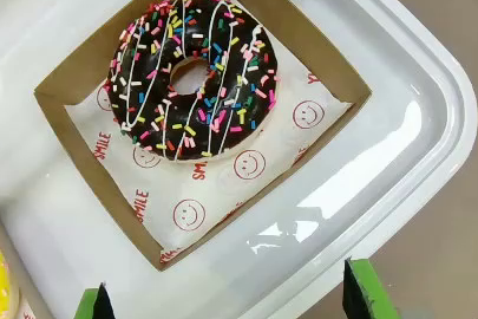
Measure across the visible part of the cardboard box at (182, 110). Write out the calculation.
Physical size ≈ 15.0 cm
Opposite edges: (90, 186), (302, 13)
Size in pixels = √((302 − 90)² + (186 − 13)²) = 274 px
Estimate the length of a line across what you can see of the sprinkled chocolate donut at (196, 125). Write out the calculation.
Physical size ≈ 8.9 cm
Opposite edges: (109, 77), (276, 77)
Size in pixels = 276 − 109 = 167 px
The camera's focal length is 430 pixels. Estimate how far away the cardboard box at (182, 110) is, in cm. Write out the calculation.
Depth = focal length × physical size ÷ size in pixels = 430 × 15.0 ÷ 274 = 23.5 cm
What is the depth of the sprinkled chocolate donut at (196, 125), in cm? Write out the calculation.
Depth = focal length × physical size ÷ size in pixels = 430 × 8.9 ÷ 167 = 22.9 cm
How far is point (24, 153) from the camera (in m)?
0.270
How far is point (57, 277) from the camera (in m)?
0.253
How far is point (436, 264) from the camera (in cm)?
22.2
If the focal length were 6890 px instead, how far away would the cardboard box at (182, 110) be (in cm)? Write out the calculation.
Depth = focal length × physical size ÷ size in pixels = 6890 × 15.0 ÷ 274 = 377.2 cm
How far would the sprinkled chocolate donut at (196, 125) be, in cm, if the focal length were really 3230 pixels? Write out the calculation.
Depth = focal length × physical size ÷ size in pixels = 3230 × 8.9 ÷ 167 = 172.1 cm
